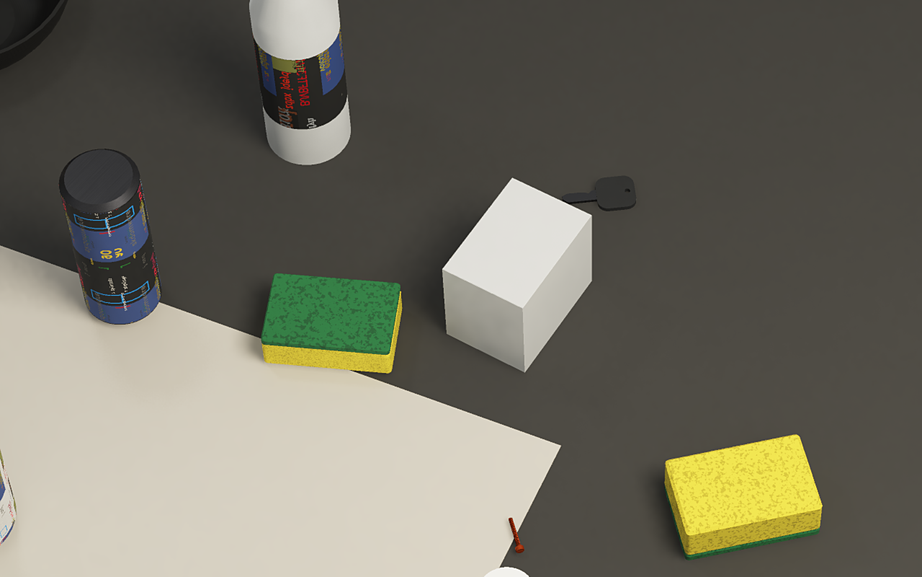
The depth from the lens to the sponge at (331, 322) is 7 feet.
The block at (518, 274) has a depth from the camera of 7 feet.
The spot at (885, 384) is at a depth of 7 feet.
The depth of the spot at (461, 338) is 7 feet.
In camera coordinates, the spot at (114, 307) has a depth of 7 feet.
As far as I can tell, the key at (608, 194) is 7 feet from the camera.
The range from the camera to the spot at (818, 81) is 7 feet.
